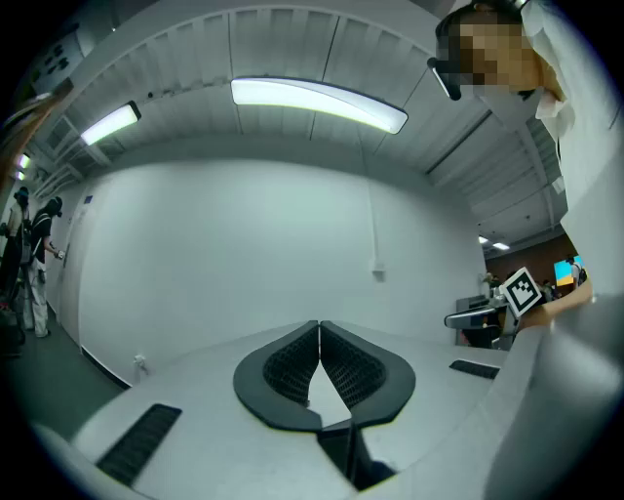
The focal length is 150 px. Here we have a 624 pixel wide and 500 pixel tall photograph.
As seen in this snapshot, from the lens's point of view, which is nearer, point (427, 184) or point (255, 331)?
point (255, 331)

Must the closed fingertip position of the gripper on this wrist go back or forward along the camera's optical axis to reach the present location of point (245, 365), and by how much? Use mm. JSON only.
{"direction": "back", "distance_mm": 57}

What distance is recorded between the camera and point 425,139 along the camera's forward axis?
1.106 meters

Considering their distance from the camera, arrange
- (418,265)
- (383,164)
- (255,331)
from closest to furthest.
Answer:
(255,331), (418,265), (383,164)

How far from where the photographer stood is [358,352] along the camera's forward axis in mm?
68

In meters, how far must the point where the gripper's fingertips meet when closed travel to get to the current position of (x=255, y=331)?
0.902

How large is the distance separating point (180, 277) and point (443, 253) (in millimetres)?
2260

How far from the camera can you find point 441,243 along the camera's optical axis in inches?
49.43

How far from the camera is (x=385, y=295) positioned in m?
1.002

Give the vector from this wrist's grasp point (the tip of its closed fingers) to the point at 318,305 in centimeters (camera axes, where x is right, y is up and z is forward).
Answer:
(1.1, -30.7, 79.7)

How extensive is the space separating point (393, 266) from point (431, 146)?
1.412 m

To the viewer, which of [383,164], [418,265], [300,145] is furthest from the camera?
[383,164]

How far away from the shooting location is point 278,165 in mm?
1139

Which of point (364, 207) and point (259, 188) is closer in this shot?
point (259, 188)

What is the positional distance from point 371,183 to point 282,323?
1371mm

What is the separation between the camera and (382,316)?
955 millimetres

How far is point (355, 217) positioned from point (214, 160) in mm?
1343

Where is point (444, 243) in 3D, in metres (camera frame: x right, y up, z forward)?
(1.357, 0.055, 1.266)

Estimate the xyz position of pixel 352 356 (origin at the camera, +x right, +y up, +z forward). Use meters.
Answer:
(0.021, -0.062, 0.072)

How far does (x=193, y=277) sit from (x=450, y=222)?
2.554 meters

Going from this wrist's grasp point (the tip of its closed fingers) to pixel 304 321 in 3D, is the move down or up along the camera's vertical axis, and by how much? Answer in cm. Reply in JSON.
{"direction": "down", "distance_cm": 40.3}

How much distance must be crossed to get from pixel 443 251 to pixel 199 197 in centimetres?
227.5

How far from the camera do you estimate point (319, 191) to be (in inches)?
44.52

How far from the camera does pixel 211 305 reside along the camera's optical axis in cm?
78.5

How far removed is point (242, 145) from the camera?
1.147m

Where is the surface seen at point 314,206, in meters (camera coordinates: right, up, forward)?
(-0.007, 0.320, 1.087)
